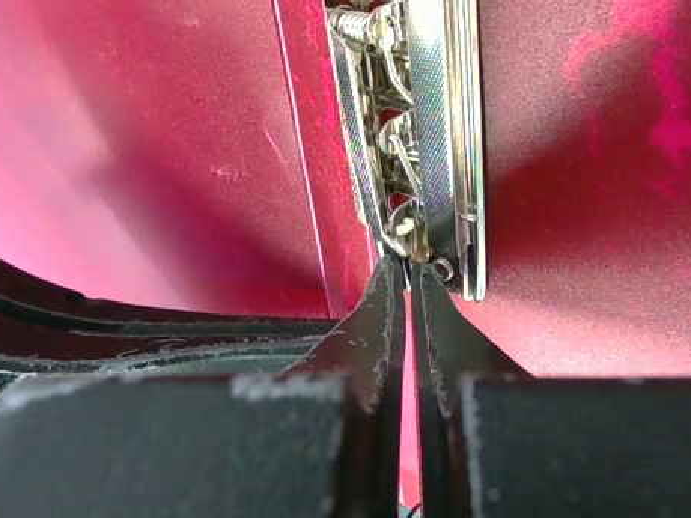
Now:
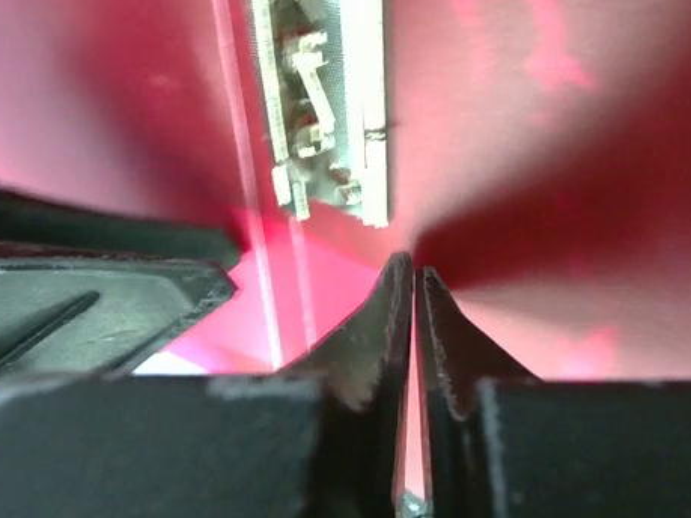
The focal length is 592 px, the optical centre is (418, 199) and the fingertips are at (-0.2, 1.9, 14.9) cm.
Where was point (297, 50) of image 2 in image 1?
[391, 130]
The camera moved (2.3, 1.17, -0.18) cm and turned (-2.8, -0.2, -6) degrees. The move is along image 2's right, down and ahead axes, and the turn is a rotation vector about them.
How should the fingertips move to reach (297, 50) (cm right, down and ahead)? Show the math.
Same point in image 1: (391, 130)
Lens distortion: small
Without the rotation = (391, 130) rotated by (2.8, 0.2, 6) degrees = (402, 98)
Disparity in x = 402 - 297 = 105 px
Pixels from centre = 402 - 418 = -16 px
Depth = (focal length * move right - pixels from centre * move ahead) / disparity = (592 * 2.3 - (-16) * (-0.18)) / 105 = (1361.6 - 2.88) / 105 = 1358.72 / 105 = 12.9 cm
Right of the camera = (x - centre x) * depth / focal length = (297 - 418) * 12.9 / 592 = -2.6 cm
Down from the camera = (y - centre y) * depth / focal length = (50 - 199) * 12.9 / 592 = -3.2 cm
Offset = (right, down, depth) - fingertips = (-2.6, -3.2, 12.9) - (-0.2, 1.9, 14.9) = (-2.4, -5.1, -2.0) cm
Between the fingers? no
